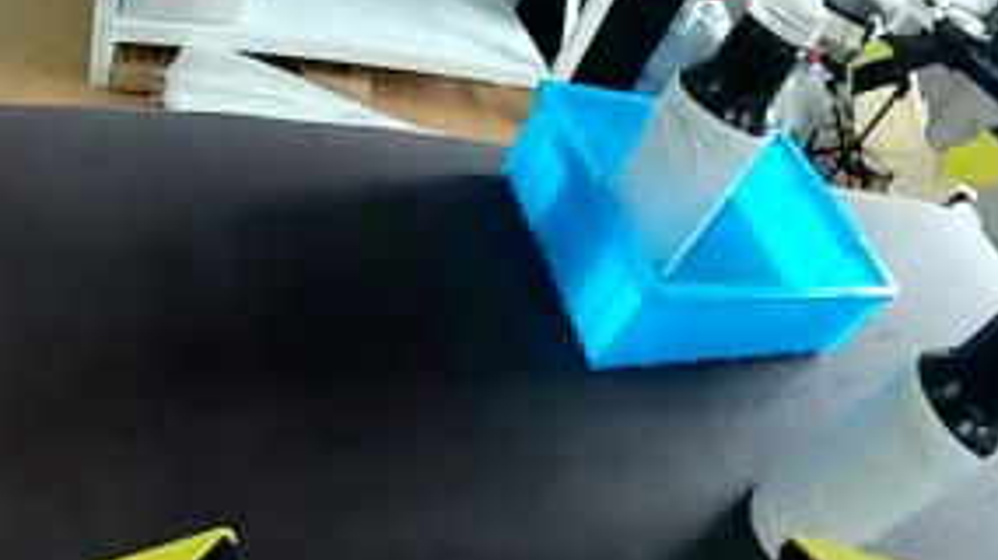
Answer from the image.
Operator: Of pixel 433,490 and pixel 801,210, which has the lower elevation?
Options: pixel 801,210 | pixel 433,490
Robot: pixel 433,490
